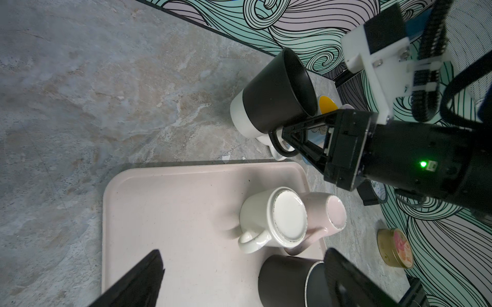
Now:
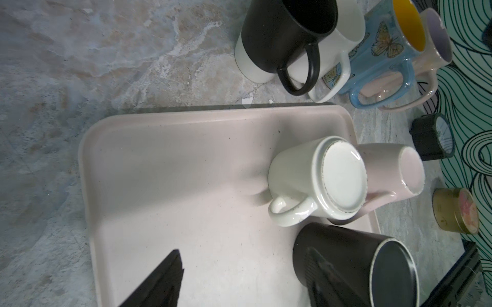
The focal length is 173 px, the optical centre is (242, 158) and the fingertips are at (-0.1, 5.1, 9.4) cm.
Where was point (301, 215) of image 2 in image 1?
[260, 244]
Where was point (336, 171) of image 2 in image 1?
[283, 211]
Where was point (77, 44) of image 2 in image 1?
[110, 119]
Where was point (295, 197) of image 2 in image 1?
[257, 231]
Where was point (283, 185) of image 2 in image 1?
[249, 221]
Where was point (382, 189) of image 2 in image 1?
[319, 225]
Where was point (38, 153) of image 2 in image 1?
[73, 194]
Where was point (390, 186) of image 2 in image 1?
[323, 224]
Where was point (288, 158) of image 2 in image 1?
[253, 201]
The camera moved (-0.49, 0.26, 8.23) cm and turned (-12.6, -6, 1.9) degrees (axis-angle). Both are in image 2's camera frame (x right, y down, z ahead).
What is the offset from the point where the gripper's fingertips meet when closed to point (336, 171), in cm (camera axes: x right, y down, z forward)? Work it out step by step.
Same point in image 1: (283, 211)
Lens distortion: small
Without the rotation = (283, 211) rotated by (12.6, 6, -1.9) degrees = (302, 171)
Disparity in x = 302 - 336 = -34 px
Pixels from centre = 302 - 242 = 60 px
Depth = (focal length × move right - pixels from centre × move ahead) / disparity = (173 × (-0.49) - 60 × 8.23) / (-34) = (-84.77 - 493.8) / (-34) = -578.57 / (-34) = 17.0 cm
Right of the camera = (x - centre x) × depth / focal length = (336 - 242) × 17.0 / 173 = 9.2 cm
Down from the camera = (y - centre y) × depth / focal length = (171 - 158) × 17.0 / 173 = 1.3 cm
From the fingertips = (right, down, depth) - fingertips = (9.2, 1.3, 17.0) - (-0.1, 5.1, 9.4) = (9.3, -3.8, 7.6) cm
Is that point where the fingertips would close? no
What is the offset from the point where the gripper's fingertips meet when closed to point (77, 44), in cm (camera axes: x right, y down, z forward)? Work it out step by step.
Same point in image 1: (110, 119)
Lens distortion: small
Without the rotation = (110, 119) rotated by (12.6, 6, -1.9) degrees = (127, 85)
Disparity in x = 127 - 77 = 50 px
Pixels from centre = 127 - 242 = -115 px
Depth = (focal length × move right - pixels from centre × move ahead) / disparity = (173 × (-0.49) - (-115) × 8.23) / 50 = (-84.77 - (-946.45)) / 50 = 861.68 / 50 = 17.2 cm
Right of the camera ≈ -16.4 cm
Down from the camera ≈ -10.6 cm
From the fingertips = (right, down, depth) - fingertips = (-16.4, -10.6, 17.2) - (-0.1, 5.1, 9.4) = (-16.3, -15.7, 7.8) cm
Is that point where the fingertips would close? no
